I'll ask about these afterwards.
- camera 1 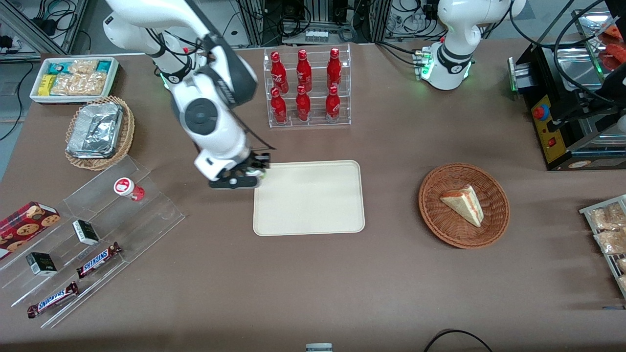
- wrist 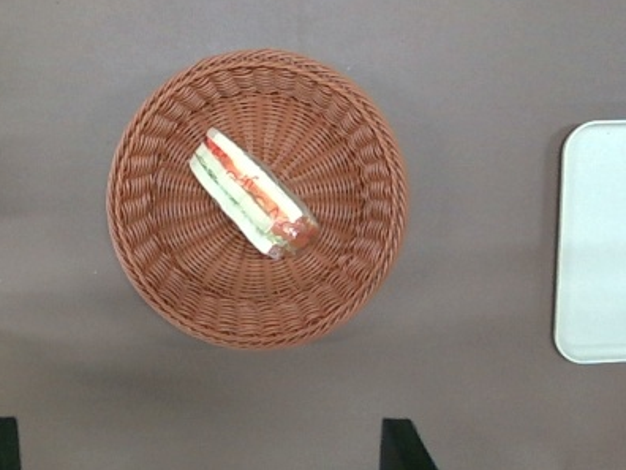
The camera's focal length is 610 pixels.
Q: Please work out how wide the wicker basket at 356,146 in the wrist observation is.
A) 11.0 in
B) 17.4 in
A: A)
